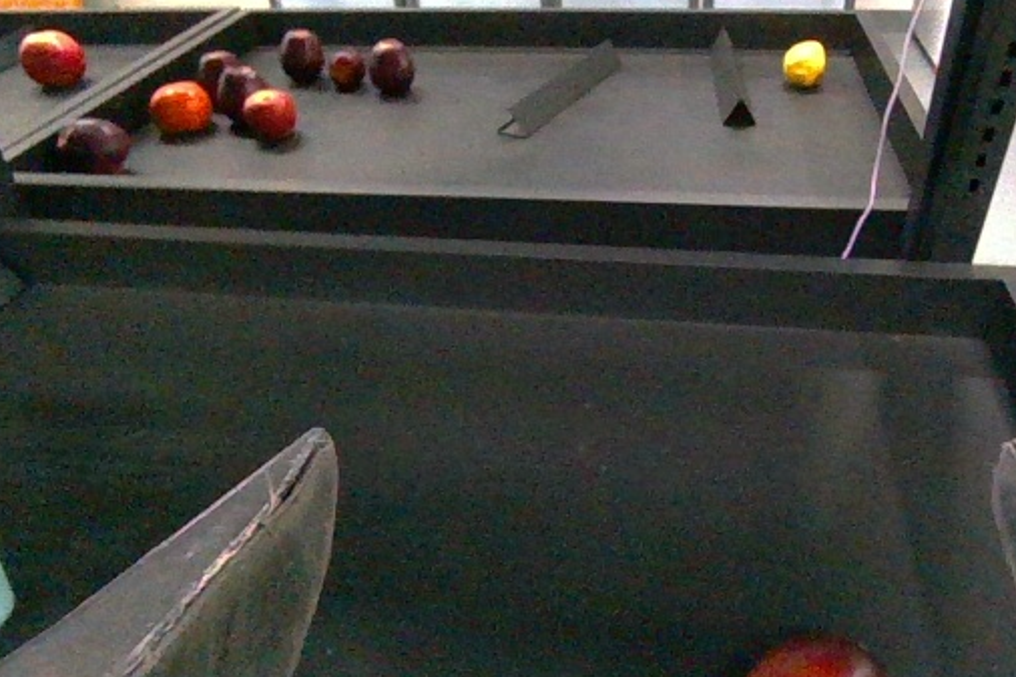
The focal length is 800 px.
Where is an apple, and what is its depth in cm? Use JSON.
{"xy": [51, 55], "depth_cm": 138.0}
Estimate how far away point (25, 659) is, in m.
0.062
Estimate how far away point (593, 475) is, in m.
0.643
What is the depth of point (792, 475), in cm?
64.0
